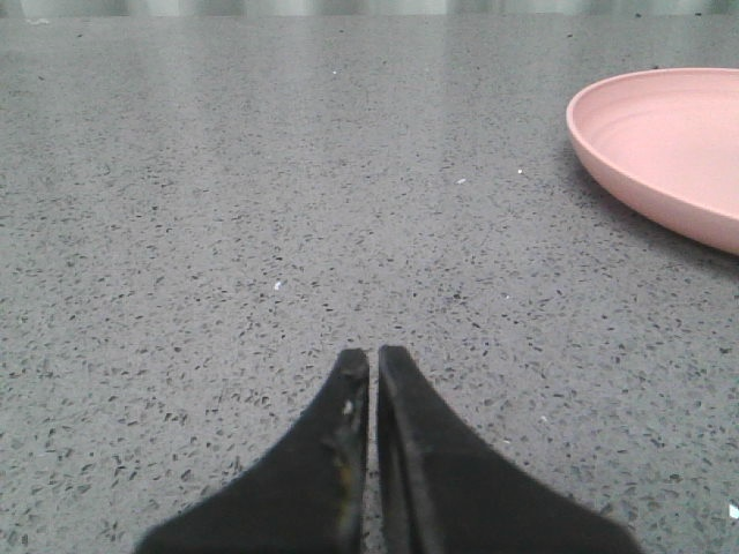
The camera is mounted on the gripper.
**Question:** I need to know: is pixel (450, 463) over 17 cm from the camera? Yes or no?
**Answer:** no

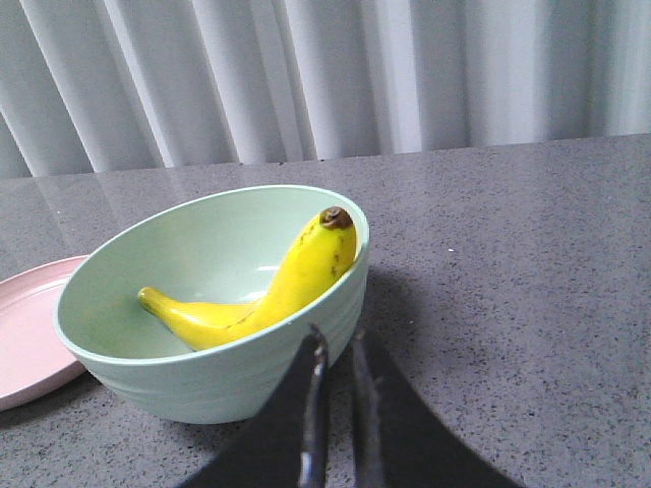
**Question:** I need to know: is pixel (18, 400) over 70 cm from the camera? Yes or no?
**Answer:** no

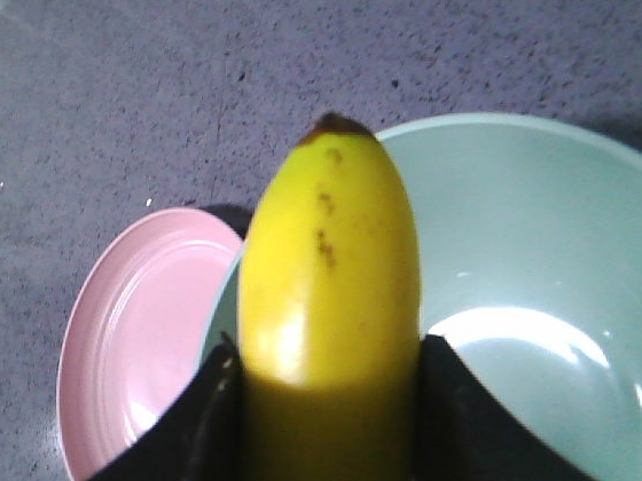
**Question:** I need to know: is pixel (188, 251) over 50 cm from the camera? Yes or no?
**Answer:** no

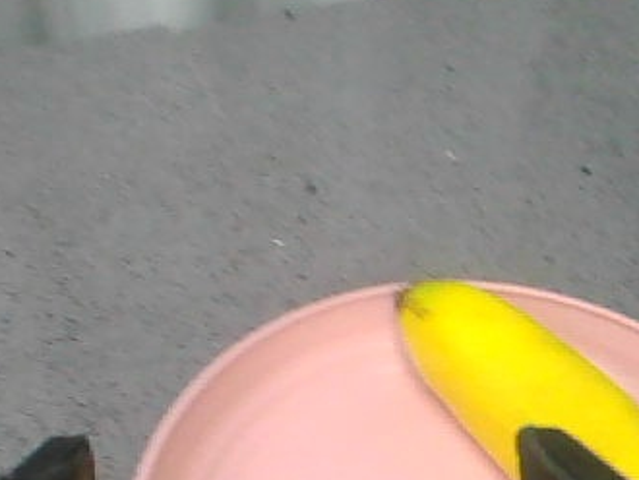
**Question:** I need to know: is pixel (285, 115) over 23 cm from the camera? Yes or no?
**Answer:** yes

